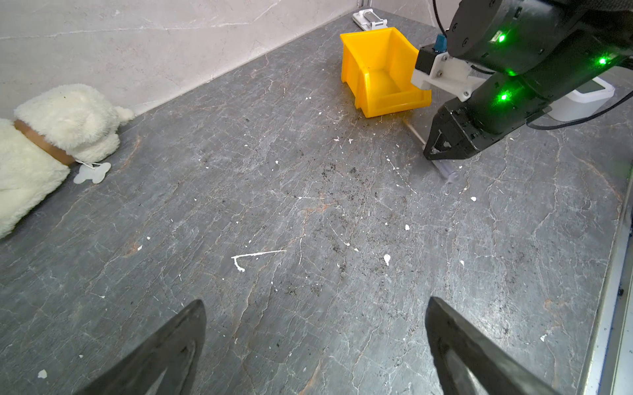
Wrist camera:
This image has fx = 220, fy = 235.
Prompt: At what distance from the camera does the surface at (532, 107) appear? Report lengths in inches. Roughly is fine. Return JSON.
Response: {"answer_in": 9}

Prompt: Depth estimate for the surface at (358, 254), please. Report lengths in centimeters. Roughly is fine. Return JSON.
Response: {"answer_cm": 28}

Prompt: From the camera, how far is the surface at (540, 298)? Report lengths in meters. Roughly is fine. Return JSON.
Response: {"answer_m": 0.25}

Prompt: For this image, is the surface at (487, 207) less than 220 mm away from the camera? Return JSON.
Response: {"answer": false}

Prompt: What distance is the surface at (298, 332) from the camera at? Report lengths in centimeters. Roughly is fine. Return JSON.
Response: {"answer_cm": 24}

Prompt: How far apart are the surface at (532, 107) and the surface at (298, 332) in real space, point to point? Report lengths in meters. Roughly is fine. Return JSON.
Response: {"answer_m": 0.32}

